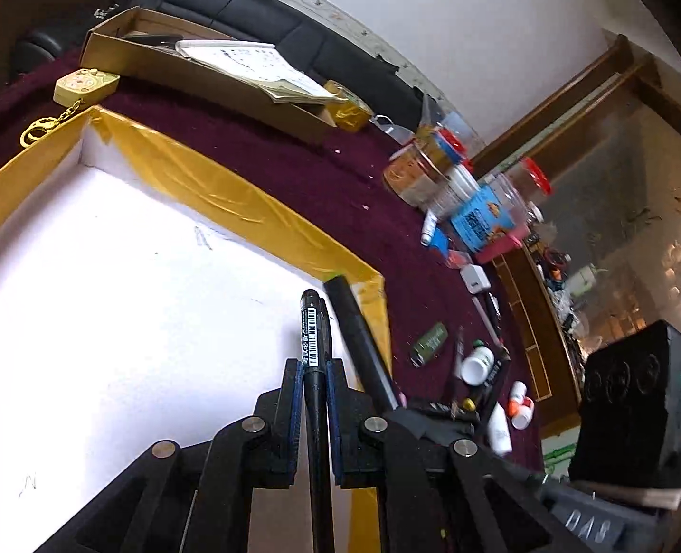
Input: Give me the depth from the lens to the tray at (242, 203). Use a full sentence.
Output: Along the camera's viewing axis, the tray at (242, 203) is 160 millimetres out.
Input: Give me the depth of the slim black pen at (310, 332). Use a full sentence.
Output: Along the camera's viewing axis, the slim black pen at (310, 332) is 134 millimetres out.
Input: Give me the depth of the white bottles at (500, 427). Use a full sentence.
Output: Along the camera's viewing axis, the white bottles at (500, 427) is 278 millimetres out.
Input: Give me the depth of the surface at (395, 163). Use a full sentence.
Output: Along the camera's viewing axis, the surface at (395, 163) is 433 millimetres out.
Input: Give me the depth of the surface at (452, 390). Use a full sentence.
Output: Along the camera's viewing axis, the surface at (452, 390) is 285 millimetres out.
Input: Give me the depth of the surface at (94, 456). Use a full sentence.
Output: Along the camera's viewing axis, the surface at (94, 456) is 69 millimetres out.
